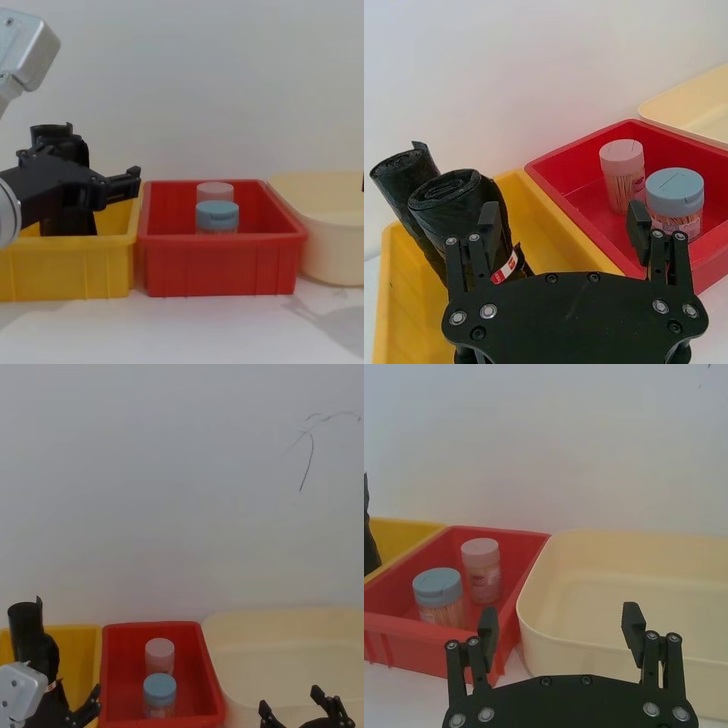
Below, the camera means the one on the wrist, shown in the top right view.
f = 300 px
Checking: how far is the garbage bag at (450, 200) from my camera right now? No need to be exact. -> 18 centimetres
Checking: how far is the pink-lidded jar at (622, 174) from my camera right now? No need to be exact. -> 33 centimetres
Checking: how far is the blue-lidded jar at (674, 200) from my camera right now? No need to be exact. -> 24 centimetres
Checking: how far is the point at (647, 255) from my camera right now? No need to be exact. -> 14 centimetres
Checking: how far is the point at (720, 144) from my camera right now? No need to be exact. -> 31 centimetres
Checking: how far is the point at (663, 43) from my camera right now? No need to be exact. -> 50 centimetres
